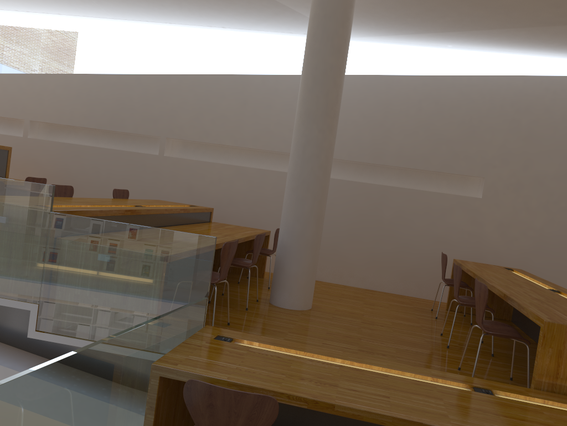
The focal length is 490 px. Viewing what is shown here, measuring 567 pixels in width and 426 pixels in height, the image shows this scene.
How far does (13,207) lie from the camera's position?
3.15 m

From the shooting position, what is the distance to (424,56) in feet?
21.0

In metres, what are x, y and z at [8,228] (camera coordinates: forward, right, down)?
(3.16, -1.77, 0.10)

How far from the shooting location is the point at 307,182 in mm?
4681

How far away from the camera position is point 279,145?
6661mm

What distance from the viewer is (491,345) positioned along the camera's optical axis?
409 centimetres

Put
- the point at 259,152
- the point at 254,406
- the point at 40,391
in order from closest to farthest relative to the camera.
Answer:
the point at 40,391 → the point at 254,406 → the point at 259,152

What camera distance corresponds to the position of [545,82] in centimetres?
604

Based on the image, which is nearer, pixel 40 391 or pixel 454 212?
pixel 40 391

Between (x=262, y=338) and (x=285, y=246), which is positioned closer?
(x=262, y=338)

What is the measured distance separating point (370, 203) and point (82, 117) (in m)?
4.33

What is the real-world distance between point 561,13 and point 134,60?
17.8ft

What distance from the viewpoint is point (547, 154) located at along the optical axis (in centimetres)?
604

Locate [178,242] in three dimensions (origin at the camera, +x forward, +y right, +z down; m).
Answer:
(3.03, -0.65, 0.18)

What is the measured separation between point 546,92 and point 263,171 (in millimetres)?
3682

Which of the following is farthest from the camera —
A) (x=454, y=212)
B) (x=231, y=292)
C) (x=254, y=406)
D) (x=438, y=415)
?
(x=454, y=212)

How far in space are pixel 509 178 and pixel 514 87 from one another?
113cm

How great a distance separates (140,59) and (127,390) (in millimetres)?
5927

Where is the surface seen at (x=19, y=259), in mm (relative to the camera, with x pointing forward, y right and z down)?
(3155, -1695, 297)

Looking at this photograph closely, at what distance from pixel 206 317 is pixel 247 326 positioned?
1.19 feet

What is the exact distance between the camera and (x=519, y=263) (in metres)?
6.12

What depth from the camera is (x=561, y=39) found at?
215 inches

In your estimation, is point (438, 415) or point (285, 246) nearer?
point (438, 415)
